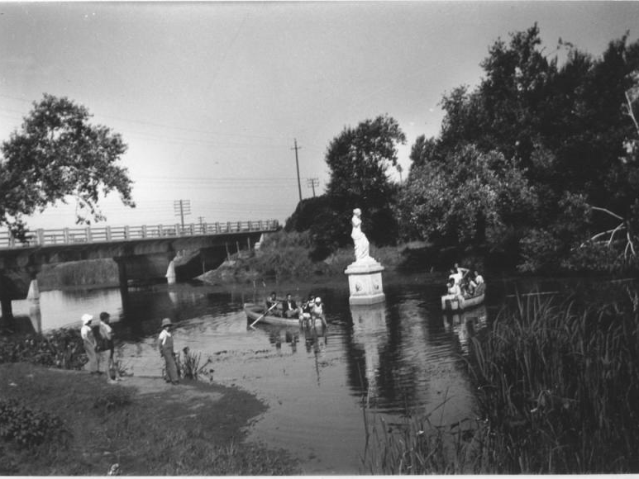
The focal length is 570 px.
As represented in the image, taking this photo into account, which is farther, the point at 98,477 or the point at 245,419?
the point at 245,419

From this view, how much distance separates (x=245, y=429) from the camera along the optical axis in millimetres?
11194

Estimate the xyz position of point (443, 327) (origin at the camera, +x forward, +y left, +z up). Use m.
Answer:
(21.14, -4.62, -3.28)

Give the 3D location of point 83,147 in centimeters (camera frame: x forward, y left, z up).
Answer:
(1737, 722, 282)

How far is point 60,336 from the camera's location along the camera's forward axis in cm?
1953

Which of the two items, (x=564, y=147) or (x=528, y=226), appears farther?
(x=528, y=226)

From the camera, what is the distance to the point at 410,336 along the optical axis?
19830mm

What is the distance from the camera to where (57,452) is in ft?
30.1

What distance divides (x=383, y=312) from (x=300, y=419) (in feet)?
49.8

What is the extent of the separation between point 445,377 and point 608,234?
13603 millimetres

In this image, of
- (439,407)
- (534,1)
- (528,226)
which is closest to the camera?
(439,407)

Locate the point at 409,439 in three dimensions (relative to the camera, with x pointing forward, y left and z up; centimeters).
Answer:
(878, -140, -310)

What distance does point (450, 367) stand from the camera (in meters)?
14.7

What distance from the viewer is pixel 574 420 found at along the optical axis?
882 centimetres

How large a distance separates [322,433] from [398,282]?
103ft

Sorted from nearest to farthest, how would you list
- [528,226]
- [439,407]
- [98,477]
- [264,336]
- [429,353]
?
1. [98,477]
2. [439,407]
3. [429,353]
4. [264,336]
5. [528,226]

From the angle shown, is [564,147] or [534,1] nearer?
[534,1]

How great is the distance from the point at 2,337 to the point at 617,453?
697 inches

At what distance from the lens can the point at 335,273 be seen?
54.6m

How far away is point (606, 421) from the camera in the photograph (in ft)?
28.4

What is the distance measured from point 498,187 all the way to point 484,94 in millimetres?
7128

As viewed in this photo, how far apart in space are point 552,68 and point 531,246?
37.9 ft

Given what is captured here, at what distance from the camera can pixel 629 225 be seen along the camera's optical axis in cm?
2012
